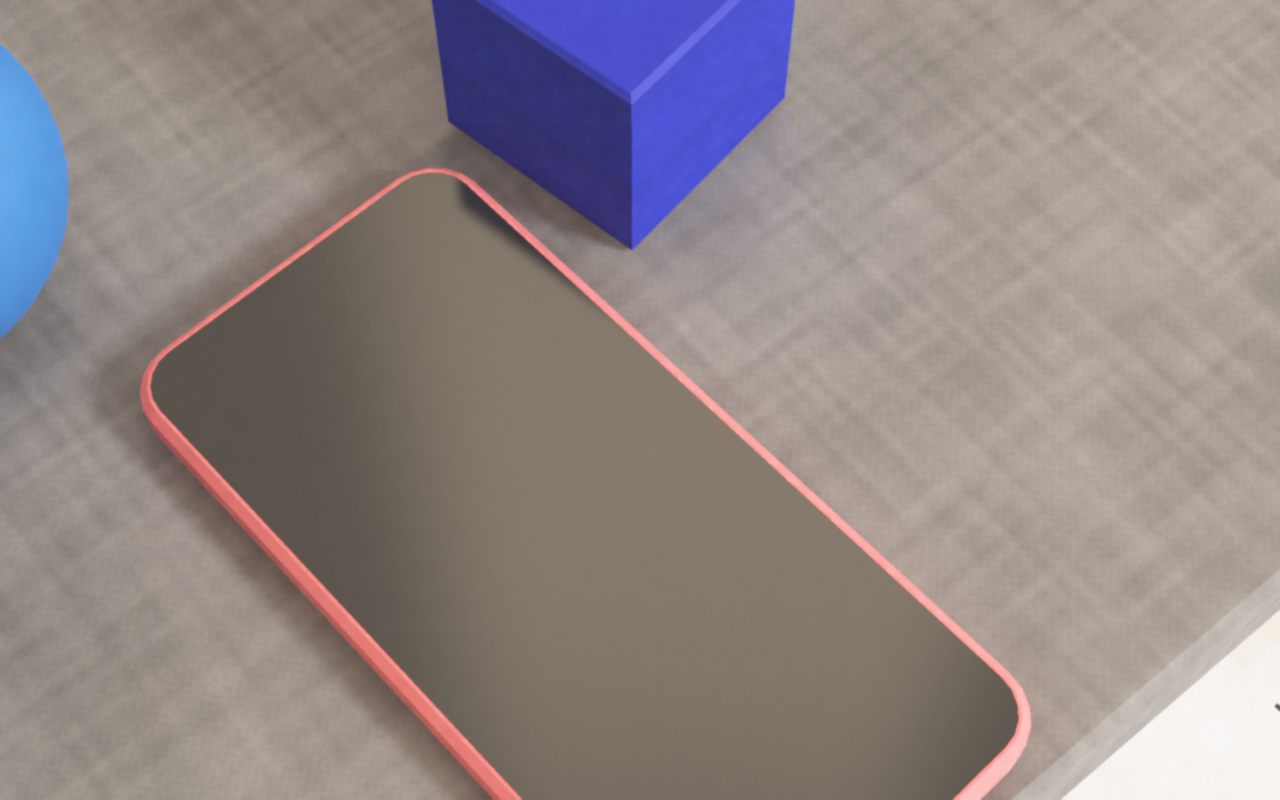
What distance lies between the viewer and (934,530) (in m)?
0.320

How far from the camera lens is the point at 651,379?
32.4 cm

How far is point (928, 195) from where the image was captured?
1.156 ft

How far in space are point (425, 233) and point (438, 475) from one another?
47mm

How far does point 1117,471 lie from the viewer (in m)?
0.326

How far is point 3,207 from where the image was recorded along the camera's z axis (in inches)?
11.76

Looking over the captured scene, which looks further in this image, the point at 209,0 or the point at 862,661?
the point at 209,0

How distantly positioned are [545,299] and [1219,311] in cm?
11.7

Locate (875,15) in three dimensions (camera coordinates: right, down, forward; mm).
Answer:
(45, -73, 372)

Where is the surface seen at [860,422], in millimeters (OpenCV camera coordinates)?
(37, 4, 330)

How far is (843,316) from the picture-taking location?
1.116ft

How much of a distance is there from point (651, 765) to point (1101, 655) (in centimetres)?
7.5

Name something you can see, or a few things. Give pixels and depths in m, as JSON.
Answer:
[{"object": "phone", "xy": [563, 530], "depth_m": 0.311}]

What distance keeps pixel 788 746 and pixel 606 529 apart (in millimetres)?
45

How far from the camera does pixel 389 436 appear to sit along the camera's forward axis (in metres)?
0.319

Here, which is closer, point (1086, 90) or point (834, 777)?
point (834, 777)

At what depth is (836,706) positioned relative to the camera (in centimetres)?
29.7

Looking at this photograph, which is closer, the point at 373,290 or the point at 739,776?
the point at 739,776
